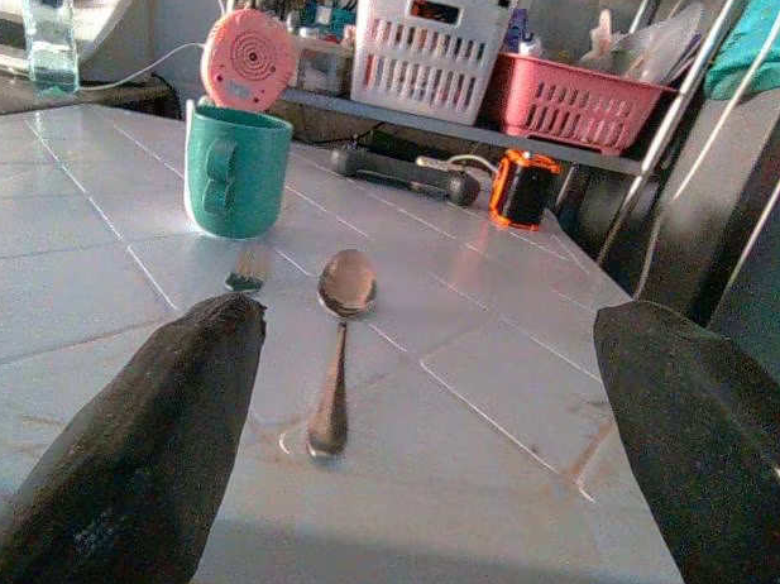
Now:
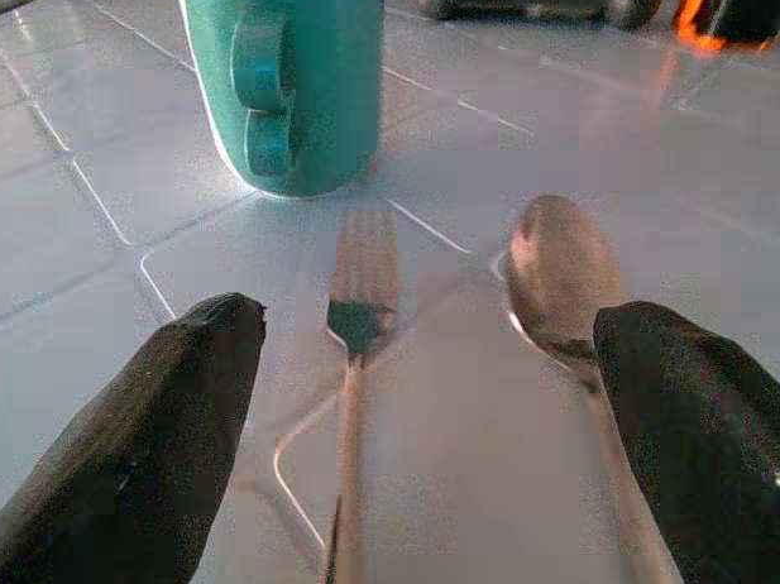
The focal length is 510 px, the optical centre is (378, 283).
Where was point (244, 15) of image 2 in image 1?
[218, 139]
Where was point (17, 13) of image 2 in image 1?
[44, 112]
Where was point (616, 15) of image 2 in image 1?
[453, 195]
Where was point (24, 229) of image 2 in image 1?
[59, 221]
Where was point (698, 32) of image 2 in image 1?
[498, 214]
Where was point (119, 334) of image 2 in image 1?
[114, 269]
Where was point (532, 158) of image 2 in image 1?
[365, 248]
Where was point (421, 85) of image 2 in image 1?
[317, 205]
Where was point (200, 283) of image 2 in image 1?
[161, 259]
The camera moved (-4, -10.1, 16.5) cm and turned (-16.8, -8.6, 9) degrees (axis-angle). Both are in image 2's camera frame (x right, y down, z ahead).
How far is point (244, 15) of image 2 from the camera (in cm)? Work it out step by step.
In image 1: (218, 139)
Lens distortion: small
Corrected for the turn = (218, 139) rotated by (16.8, 8.6, -9) degrees = (250, -7)
Disparity in y = -7 − 15 = -22 px
Pixels from centre = -7 − 283 = -290 px
Depth = (focal length × move down − pixels from centre × move ahead) ÷ disparity = (510 × (-10.1) − (-290) × 16.5) ÷ (-22) = (-5151 − (-4785)) ÷ (-22) = -366 ÷ (-22) = 16.6 cm
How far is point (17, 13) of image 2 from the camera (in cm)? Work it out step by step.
In image 1: (44, 112)
Lens distortion: small
Corrected for the turn = (44, 112) rotated by (16.8, 8.6, -9) degrees = (74, 3)
Disparity in x = 74 − 17 = 57 px
Pixels from centre = 74 − 378 = -304 px
Depth = (focal length × move right − pixels from centre × move ahead) ÷ disparity = (510 × (-4) − (-304) × 16.5) ÷ 57 = (-2040 − (-5016)) ÷ 57 = 2976 ÷ 57 = 52.2 cm
